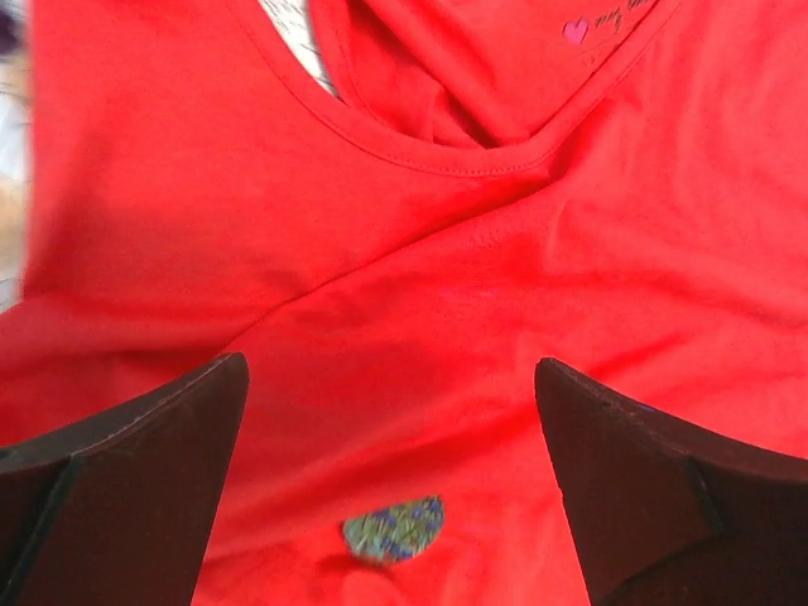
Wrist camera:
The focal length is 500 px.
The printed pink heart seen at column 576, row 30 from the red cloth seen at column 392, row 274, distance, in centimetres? 13.1 cm
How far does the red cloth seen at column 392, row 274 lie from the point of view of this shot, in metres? 0.194 m
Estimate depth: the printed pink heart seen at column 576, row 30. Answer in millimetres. 208 mm
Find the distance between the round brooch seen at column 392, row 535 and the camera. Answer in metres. 0.207 m
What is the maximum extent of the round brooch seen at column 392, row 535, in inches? 1.6 in
